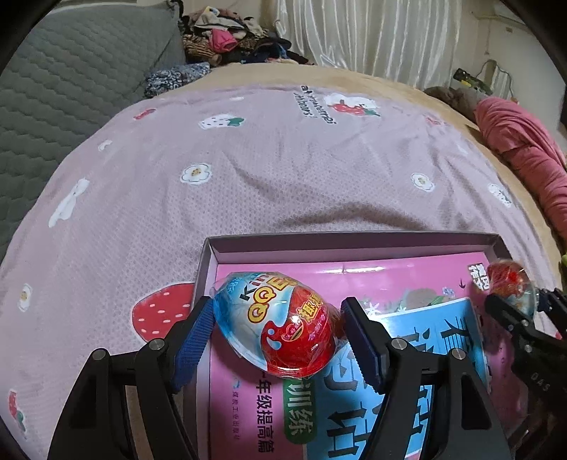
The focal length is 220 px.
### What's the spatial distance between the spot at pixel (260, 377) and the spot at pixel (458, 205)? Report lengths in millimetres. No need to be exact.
286 mm.

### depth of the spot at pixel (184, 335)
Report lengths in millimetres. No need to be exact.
75 mm.

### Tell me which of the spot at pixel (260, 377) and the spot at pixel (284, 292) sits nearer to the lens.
The spot at pixel (284, 292).

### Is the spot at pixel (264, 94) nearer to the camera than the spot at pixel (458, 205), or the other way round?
The spot at pixel (458, 205).

